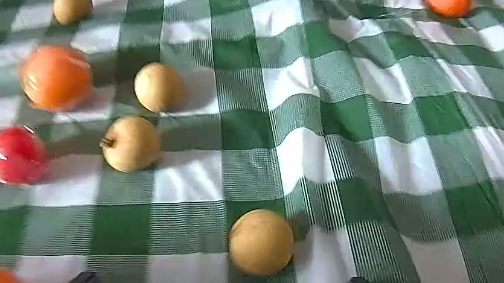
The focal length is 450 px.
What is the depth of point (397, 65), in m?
0.246
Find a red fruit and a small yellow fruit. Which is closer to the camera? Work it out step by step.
Red fruit: at (15, 154), depth ~ 19.7 cm
Small yellow fruit: at (259, 238), depth ~ 16.8 cm
Compare the depths: 16.8 < 19.7
Answer: small yellow fruit
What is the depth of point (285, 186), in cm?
20.5
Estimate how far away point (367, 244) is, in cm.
17.3
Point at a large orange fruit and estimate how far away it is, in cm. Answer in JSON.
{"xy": [55, 75], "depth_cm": 22.6}
